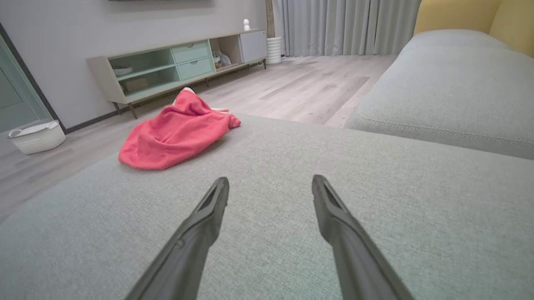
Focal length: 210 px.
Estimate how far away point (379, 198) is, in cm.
20.1
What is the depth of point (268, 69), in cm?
293.2
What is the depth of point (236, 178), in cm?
26.0
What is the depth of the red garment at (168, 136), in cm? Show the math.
True size ≈ 16.2 cm
Edge pixels: (127, 164), (210, 108)
Size in the image = √((210 − 127)² + (164 − 108)²) = 100 px
Distance = focal length × true size ÷ size in the image = 210 × 16.2 ÷ 100 = 34.0 cm
